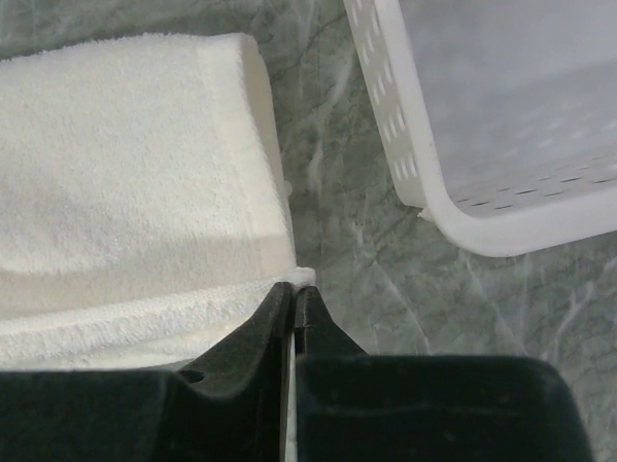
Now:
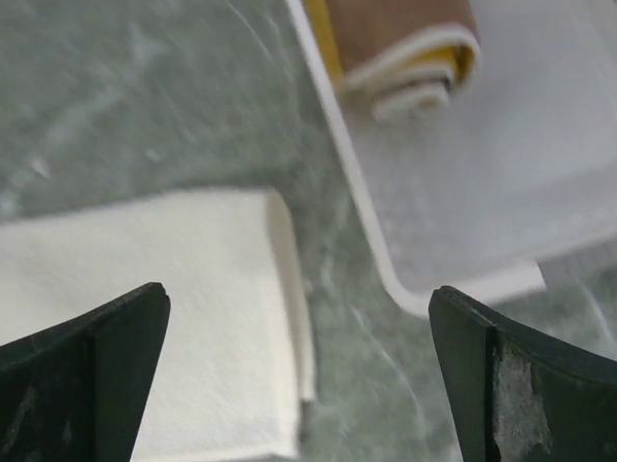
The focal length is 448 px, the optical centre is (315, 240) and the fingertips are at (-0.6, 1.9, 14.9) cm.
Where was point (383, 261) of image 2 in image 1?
[424, 154]
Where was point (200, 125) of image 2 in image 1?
out of view
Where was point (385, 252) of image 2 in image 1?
[429, 140]
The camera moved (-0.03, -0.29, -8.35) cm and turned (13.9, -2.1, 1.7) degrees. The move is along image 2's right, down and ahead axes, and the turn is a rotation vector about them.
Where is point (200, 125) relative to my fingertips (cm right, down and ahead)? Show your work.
Same point in image 1: out of view, so can't triangulate
Depth ≈ 29.5 cm
Right of the camera = (x − centre x) × depth / focal length = (200 − 315) × 29.5 / 448 = -7.6 cm
Down from the camera = (y − centre y) × depth / focal length = (125 − 240) × 29.5 / 448 = -7.6 cm
Offset = (right, down, depth) − fingertips = (-7.6, -7.6, 29.5) − (-0.6, 1.9, 14.9) = (-7.0, -9.5, 14.6) cm
Between the fingers? no
